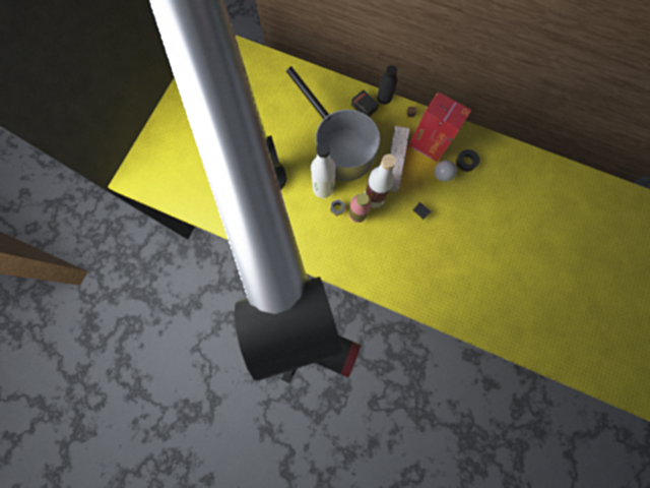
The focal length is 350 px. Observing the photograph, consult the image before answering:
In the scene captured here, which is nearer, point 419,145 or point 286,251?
point 286,251

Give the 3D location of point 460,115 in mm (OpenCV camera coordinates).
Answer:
(331, -314, 844)

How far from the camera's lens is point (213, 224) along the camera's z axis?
962 mm

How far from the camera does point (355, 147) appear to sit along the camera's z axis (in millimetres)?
1009

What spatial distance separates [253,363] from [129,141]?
0.952m

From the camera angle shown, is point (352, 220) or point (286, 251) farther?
point (352, 220)

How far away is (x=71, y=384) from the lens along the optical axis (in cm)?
143.8

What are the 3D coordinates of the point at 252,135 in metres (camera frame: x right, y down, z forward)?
(-0.060, -0.090, 0.287)

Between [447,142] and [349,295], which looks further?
[349,295]

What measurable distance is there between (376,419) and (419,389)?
0.217 m

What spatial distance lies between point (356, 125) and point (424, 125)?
193 millimetres

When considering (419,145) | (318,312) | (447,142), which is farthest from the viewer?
(419,145)

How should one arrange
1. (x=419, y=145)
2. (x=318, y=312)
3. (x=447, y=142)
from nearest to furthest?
(x=318, y=312) → (x=447, y=142) → (x=419, y=145)

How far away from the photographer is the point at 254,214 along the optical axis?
0.285m

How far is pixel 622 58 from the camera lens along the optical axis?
100.0cm

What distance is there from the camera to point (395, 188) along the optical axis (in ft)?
3.153

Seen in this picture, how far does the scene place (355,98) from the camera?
1013mm

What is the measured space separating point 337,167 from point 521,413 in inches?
50.68

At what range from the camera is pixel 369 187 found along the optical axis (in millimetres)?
877

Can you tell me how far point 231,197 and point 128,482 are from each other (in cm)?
160.9

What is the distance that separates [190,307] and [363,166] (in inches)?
40.59

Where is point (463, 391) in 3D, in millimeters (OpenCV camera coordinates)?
(575, 613, 1433)

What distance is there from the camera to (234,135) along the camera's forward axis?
0.278m
